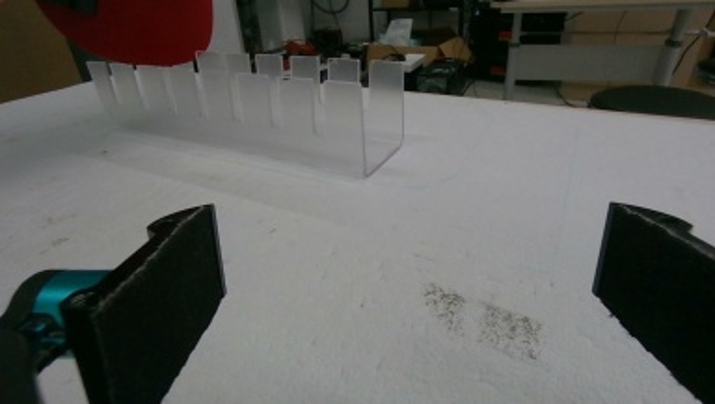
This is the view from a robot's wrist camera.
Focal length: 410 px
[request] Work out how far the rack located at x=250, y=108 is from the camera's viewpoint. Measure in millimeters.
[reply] 303 millimeters or so.
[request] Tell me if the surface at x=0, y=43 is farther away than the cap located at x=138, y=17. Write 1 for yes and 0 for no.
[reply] 1
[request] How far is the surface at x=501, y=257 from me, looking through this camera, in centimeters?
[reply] 20 centimeters, roughly.
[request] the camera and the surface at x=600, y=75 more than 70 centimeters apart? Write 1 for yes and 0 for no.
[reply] 1
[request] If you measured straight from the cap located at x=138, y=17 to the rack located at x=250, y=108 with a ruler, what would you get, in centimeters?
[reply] Best guess: 14 centimeters.
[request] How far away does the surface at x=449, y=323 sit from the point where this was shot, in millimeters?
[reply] Estimated at 169 millimeters.
